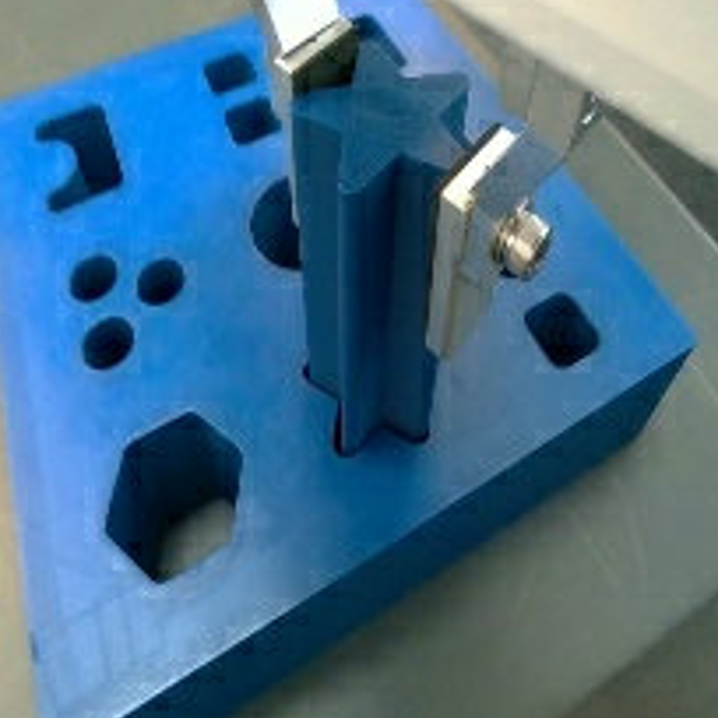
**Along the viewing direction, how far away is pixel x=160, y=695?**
About 14.9 centimetres.

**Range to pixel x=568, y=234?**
About 22.8 centimetres.

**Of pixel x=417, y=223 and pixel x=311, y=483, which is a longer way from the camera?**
Pixel x=311, y=483.

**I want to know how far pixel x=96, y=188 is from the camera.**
About 28.7 centimetres.

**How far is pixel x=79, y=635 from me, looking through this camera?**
About 15.4 centimetres.

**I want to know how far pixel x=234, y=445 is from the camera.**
About 18.3 centimetres.

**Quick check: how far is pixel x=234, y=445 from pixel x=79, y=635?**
About 6.1 centimetres.

